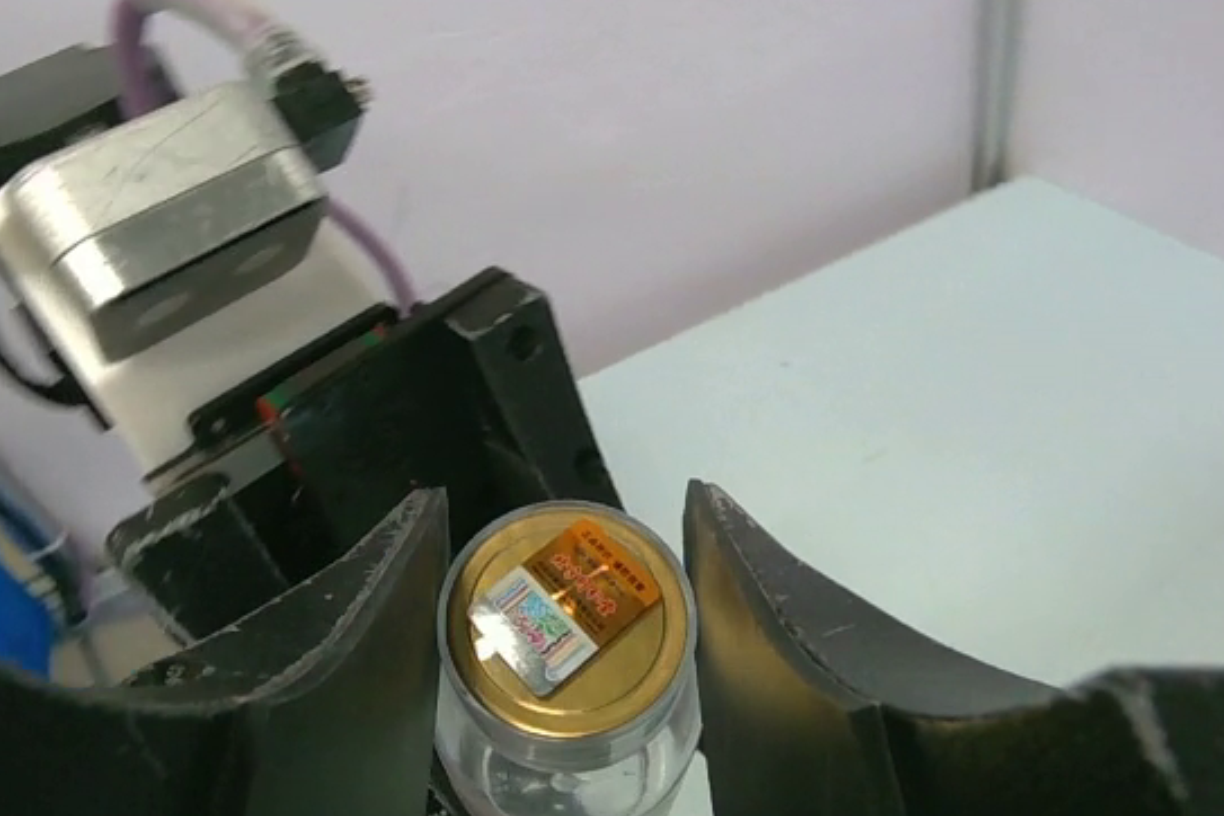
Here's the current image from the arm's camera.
What depth would a depth sensor at the camera report for the blue bin at (14, 623)?
A. 69.8 cm B. 183.3 cm C. 113.1 cm
A. 69.8 cm
Determine the physical width of the gold lid at (621, 681).
A. 1.7 cm B. 0.8 cm C. 3.6 cm D. 7.4 cm
C. 3.6 cm
So how far away from us is the gold lid at (621, 681) in this picture?
A. 12.4 cm B. 26.0 cm
A. 12.4 cm
